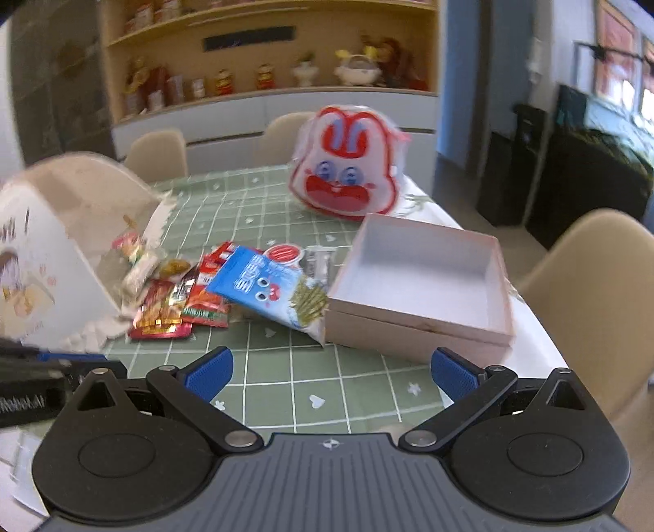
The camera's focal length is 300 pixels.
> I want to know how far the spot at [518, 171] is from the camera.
189.5 centimetres
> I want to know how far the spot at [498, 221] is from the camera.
215.4 centimetres
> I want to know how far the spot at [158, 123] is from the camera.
121.2 centimetres
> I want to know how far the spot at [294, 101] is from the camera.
127.7 centimetres
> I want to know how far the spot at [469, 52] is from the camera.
209.2 centimetres
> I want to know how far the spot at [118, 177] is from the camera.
54.3 centimetres
